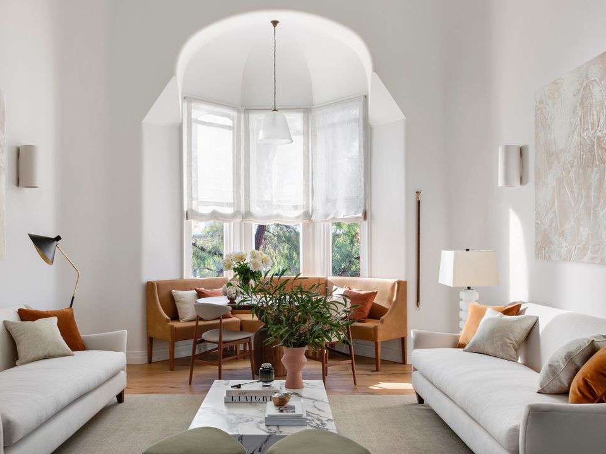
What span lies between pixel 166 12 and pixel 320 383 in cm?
409

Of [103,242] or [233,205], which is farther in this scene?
[233,205]

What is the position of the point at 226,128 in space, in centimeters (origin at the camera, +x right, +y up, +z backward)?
(-93, 121, -632)

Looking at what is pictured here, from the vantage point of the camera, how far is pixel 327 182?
6.30 meters

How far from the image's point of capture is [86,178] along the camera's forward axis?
16.8ft

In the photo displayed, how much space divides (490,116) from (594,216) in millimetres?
1847

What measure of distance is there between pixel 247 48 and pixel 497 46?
115 inches

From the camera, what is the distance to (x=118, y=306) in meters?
5.27

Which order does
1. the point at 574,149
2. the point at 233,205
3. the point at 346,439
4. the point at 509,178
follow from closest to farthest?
the point at 346,439
the point at 574,149
the point at 509,178
the point at 233,205

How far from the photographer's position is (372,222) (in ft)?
19.6

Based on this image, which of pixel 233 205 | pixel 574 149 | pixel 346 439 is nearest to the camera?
pixel 346 439

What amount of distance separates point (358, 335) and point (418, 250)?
1.11 m

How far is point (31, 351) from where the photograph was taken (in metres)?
3.42

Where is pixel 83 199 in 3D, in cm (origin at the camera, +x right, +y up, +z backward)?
(-220, 27, -508)

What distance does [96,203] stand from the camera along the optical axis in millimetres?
5164

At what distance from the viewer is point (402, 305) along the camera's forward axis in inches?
213

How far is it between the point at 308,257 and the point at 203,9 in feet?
10.1

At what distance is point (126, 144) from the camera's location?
17.3ft

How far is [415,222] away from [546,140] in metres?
1.79

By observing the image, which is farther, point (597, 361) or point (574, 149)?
point (574, 149)

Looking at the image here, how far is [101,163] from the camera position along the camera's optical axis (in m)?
5.21

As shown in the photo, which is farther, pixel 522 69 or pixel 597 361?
pixel 522 69

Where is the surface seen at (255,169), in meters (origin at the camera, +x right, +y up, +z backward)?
(-0.58, 0.71, -6.39)
